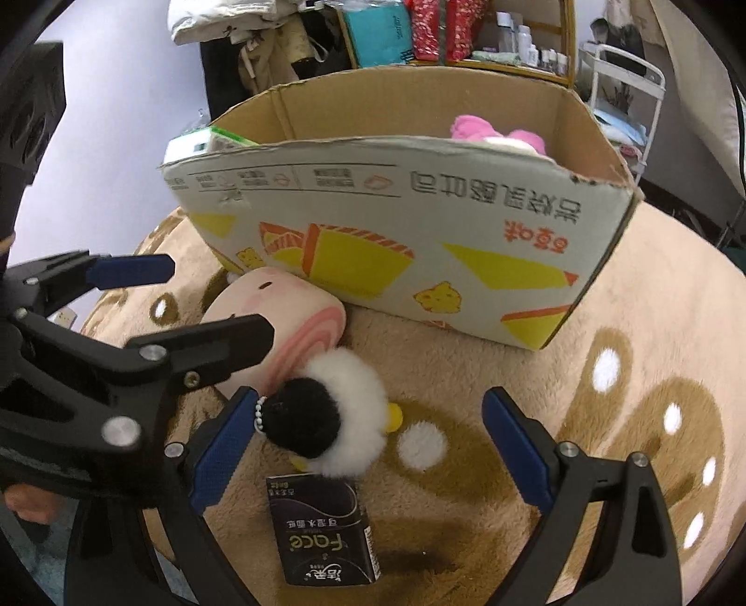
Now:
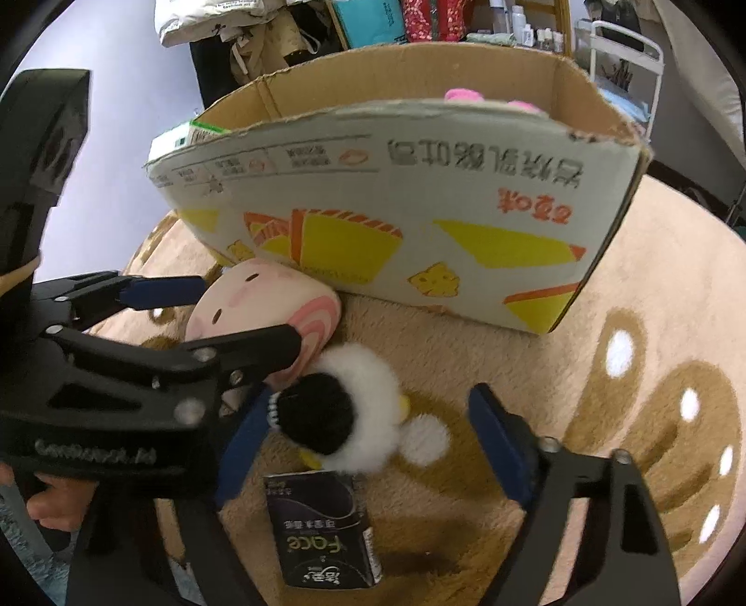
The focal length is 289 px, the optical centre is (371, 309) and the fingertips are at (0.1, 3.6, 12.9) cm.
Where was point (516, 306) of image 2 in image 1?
[512, 323]
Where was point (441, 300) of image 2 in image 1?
[442, 316]
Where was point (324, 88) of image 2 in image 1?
[338, 103]
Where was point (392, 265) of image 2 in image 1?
[400, 281]
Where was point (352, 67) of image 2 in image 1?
[367, 86]
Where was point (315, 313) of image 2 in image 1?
[324, 322]
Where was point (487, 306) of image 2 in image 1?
[485, 322]
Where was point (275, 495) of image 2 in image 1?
[278, 495]
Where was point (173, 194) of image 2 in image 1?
[186, 197]
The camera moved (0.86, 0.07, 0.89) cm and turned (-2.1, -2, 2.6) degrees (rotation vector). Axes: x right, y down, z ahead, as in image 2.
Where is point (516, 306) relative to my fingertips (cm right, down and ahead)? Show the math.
In image 1: (512, 323)
Lens distortion: small
Without the rotation = (512, 323) rotated by (2.1, 2, -2.6) degrees = (525, 306)
Parallax in x = 525 − 516 = 9 px, too small to triangulate
Depth by eye ≈ 11.9 cm
Right of the camera ≈ 6.6 cm
Down from the camera ≈ -0.2 cm
From the fingertips = (right, down, depth) − fingertips = (6.6, -0.2, 11.9) − (0.1, 3.6, 12.9) = (6.5, -3.8, -1.0) cm
Between the fingers? no
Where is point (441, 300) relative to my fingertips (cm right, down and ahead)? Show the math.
In image 1: (442, 316)
Lens distortion: small
Without the rotation = (442, 316) rotated by (2.1, 2, -2.6) degrees = (453, 302)
Parallax in x = 453 − 441 = 12 px
Pixels from centre = 453 − 371 = 82 px
Depth = (focal length × move right − pixels from centre × move ahead) ÷ parallax = (289 × 0.86 − 82 × 0.89) ÷ 12 = (248.54 − 72.98) ÷ 12 = 175.56 ÷ 12 = 14.6 cm
Right of the camera = (x − centre x) × depth ÷ focal length = (441 − 371) × 14.6 ÷ 289 = 3.5 cm
Down from the camera = (y − centre y) × depth ÷ focal length = (300 − 309) × 14.6 ÷ 289 = -0.5 cm
From the fingertips = (right, down, depth) − fingertips = (3.5, -0.5, 14.6) − (0.1, 3.6, 12.9) = (3.4, -4.1, 1.7) cm
Between the fingers? no
